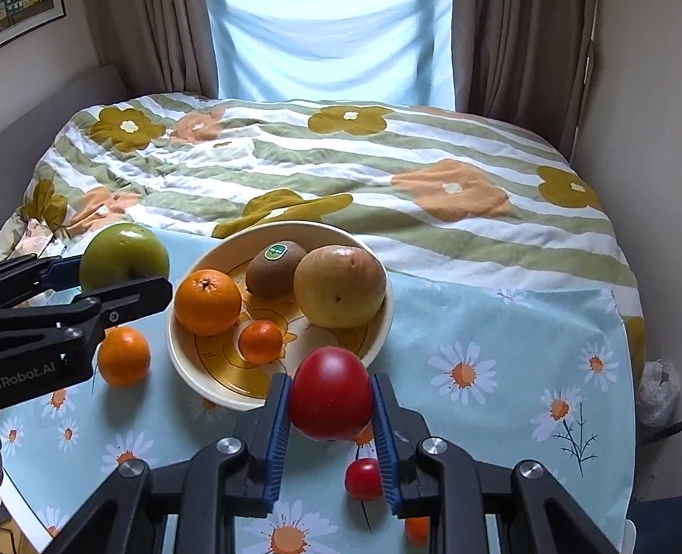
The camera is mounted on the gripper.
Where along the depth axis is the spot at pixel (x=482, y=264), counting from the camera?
0.575 metres
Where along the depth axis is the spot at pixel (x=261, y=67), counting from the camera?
1.289 metres
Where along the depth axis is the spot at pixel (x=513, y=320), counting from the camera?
0.284 metres
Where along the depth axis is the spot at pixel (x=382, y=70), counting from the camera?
1.233 metres
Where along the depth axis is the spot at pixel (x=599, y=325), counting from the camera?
0.270 metres
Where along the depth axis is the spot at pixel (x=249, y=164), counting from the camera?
0.856 metres
